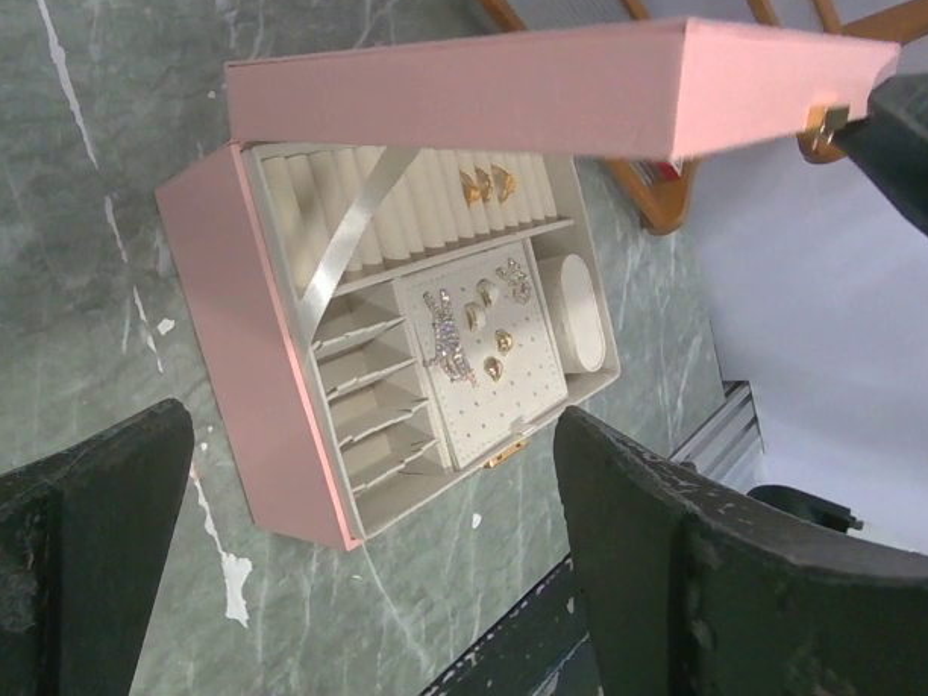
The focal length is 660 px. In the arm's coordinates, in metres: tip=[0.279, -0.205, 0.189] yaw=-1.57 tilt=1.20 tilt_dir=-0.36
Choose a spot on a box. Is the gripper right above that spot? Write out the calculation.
Box: pixel (307, 203)
Going straight down, the gripper lands at: (100, 425)
Offset right in the picture ~ 0.056 m
Offset up in the picture ~ 0.096 m
Picture right, in the arm's axes = (cos(yaw), sin(yaw)) = (cos(-1.57), sin(-1.57)) = (0.001, -1.000)
Picture up, in the arm's axes = (-sin(yaw), cos(yaw)) = (1.000, 0.001)
Move = offset right * picture right + offset up * picture up = 0.056 * (0.001, -1.000) + 0.096 * (1.000, 0.001) = (0.096, -0.056) m
Goal = tip + move = (0.279, -0.205) + (0.096, -0.056) = (0.375, -0.261) m
Distance to move = sqrt(0.096**2 + (-0.056)**2) = 0.111 m
Lined up (within 0.02 m)? 0.111 >= 0.02, so no
